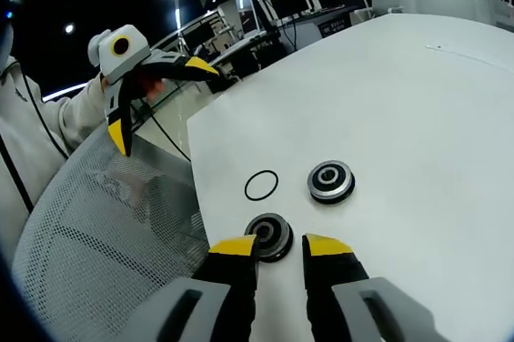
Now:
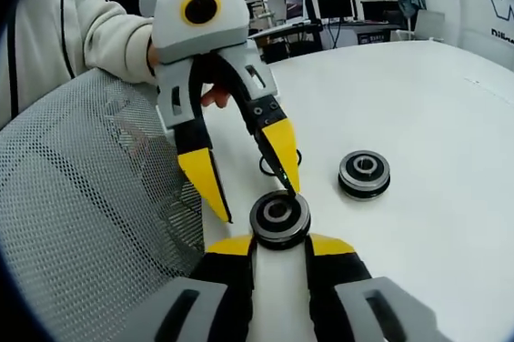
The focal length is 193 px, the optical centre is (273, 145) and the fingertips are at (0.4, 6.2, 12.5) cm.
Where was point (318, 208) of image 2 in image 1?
[298, 222]
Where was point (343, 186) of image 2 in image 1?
[315, 198]
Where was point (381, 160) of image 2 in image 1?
[342, 166]
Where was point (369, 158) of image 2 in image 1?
[331, 168]
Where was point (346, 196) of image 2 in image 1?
[320, 205]
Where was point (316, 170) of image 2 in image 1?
[290, 188]
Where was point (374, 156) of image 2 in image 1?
[335, 165]
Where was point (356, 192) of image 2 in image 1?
[327, 200]
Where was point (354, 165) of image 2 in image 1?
[319, 179]
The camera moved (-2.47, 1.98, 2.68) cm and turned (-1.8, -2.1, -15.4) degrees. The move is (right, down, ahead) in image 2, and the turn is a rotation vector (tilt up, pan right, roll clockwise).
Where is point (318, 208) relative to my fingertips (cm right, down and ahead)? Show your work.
In image 1: (298, 222)
Lens distortion: too large to triangulate
Estimated depth ≈ 14.0 cm
Right of the camera ≈ 3.5 cm
Down from the camera ≈ 4.9 cm
From the fingertips = (right, down, depth) − fingertips = (3.5, 4.9, 14.0) − (0.4, 6.2, 12.5) = (3.1, -1.3, 1.5) cm
Between the fingers? maybe
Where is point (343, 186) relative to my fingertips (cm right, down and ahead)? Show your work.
In image 1: (315, 198)
Lens distortion: too large to triangulate
Estimated depth ≈ 14.0 cm
Right of the camera ≈ 5.4 cm
Down from the camera ≈ 3.1 cm
From the fingertips = (right, down, depth) − fingertips = (5.4, 3.1, 14.0) − (0.4, 6.2, 12.5) = (5.0, -3.1, 1.5) cm
Between the fingers? no
